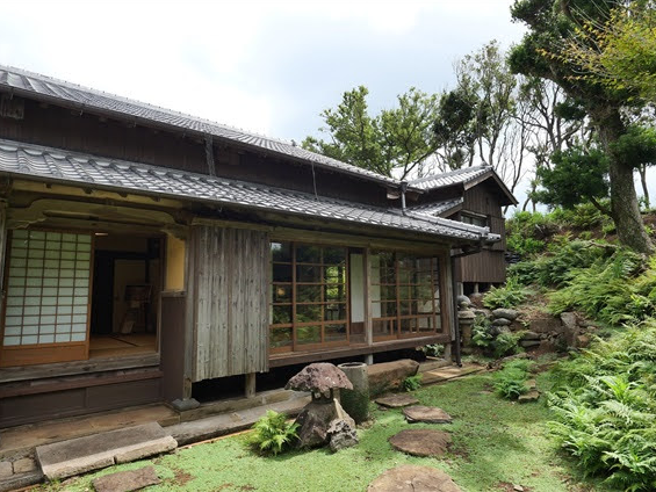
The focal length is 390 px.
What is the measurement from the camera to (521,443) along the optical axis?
4714 mm

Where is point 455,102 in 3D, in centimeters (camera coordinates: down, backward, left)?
(-777, -2121, -689)

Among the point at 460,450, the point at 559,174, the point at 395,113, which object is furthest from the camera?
the point at 395,113

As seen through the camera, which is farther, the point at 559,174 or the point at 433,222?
the point at 559,174

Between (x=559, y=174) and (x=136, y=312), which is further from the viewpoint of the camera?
(x=559, y=174)

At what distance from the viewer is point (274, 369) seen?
7004mm

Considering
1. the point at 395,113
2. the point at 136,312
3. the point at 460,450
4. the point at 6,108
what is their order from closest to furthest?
the point at 460,450, the point at 6,108, the point at 136,312, the point at 395,113

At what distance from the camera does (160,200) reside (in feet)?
17.3

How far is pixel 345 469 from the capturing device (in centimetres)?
394

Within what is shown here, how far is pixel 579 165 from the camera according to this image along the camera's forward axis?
37.4ft

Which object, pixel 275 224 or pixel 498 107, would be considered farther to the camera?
pixel 498 107

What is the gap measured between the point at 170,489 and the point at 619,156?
39.7ft

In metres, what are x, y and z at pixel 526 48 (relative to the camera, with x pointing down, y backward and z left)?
(-5.34, -10.64, -5.34)

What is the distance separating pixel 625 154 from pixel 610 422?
846cm

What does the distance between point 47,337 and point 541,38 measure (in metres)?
12.7

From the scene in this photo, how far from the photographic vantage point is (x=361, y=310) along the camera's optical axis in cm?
878

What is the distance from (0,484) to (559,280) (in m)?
14.3

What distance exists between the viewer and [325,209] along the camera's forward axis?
703 cm

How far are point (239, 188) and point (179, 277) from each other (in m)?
1.84

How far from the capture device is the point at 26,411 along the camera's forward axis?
15.3 ft

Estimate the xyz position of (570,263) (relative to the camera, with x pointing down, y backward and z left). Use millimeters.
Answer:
(592, -13128, -8006)

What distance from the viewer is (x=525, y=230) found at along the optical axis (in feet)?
62.9

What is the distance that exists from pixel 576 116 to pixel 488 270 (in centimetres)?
620
